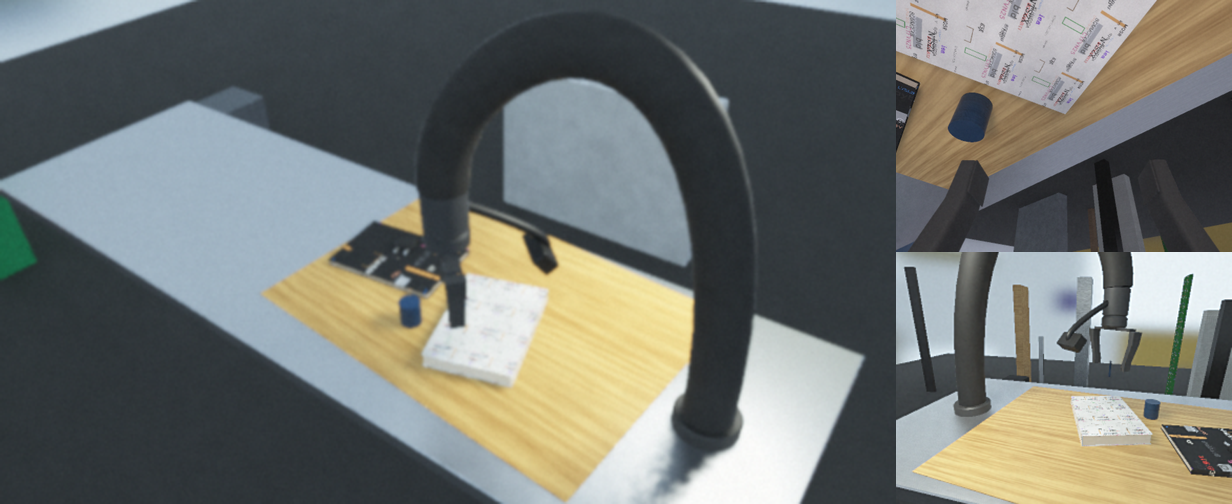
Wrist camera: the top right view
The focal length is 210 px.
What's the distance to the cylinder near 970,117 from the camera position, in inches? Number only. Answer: 8.1
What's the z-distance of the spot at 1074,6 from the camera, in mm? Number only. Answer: 141
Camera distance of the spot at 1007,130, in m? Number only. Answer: 0.277
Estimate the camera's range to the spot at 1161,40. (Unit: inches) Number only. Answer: 7.2
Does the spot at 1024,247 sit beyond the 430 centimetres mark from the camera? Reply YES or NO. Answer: NO.
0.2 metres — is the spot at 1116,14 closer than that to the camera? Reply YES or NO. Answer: YES.
